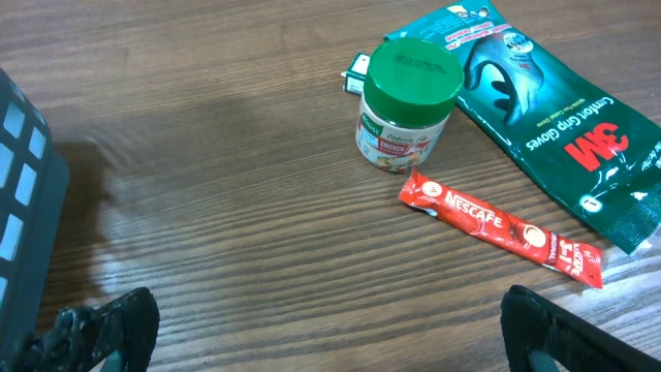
What's the forward offset of the lid from the fingertips along the tool axis? Reply in plain English.
The approach-axis offset between the TCP and the lid is 161 mm.
How far in the gripper's pointing direction does the small red-and-white packet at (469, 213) lie beyond the fingertips? Reply in plain English.
The approach-axis offset between the TCP and the small red-and-white packet is 148 mm.
Is the lid higher or lower than the gripper's aim point in the wrist camera, and by what distance? Reply in plain English.
The end-effector-frame vertical offset from the gripper line to the lid comes out to 39 mm up.
Is the lid to the gripper's left or to its right? Reply in plain English.
Relative to my fingers, the lid is on my right.
In this picture, the small red-and-white packet is left of the gripper or right? Reply in plain English.
To reach the small red-and-white packet, the hand has to go right.
